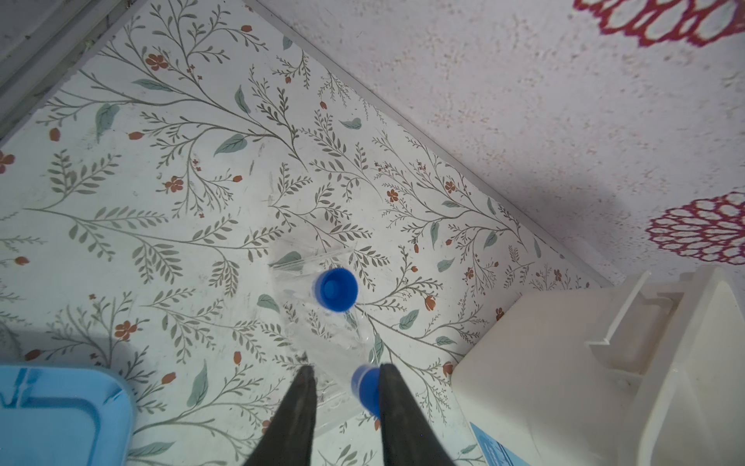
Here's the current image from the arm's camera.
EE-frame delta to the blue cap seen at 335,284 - 0.5 centimeters left, 2.5 centimeters up, 2.0 centimeters forward
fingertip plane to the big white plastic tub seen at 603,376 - 6.3 centimeters
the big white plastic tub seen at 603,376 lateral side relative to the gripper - right
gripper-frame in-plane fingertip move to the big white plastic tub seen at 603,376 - 18.8 centimeters right, 8.7 centimeters down
